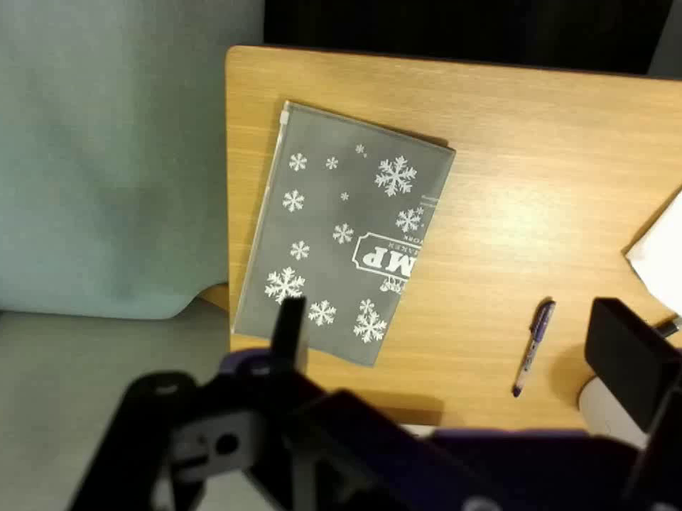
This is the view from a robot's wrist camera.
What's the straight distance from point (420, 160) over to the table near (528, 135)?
4.3 in

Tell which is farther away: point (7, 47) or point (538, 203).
point (7, 47)

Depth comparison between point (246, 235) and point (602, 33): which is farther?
point (602, 33)

